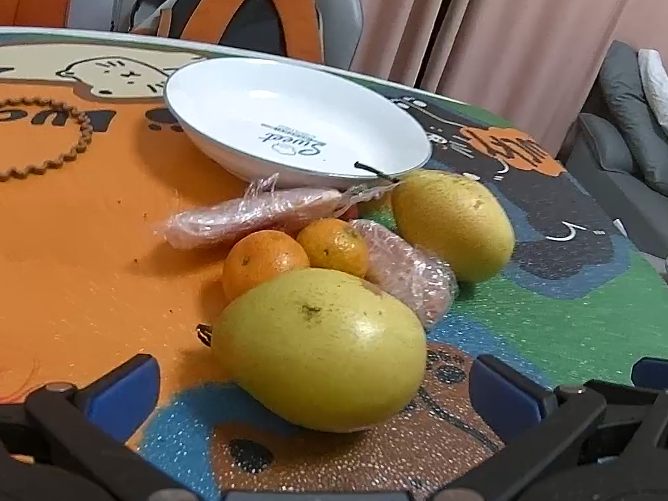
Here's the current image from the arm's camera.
To get the white plate near [264, 118] to the backpack near [271, 17], which way does it have to go in the frame: down or up? Up
Is the large yellow pear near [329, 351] over 10 cm across? True or false? False
Given the large yellow pear, is the white plate near [264, 118] down or up from it in the picture? Up
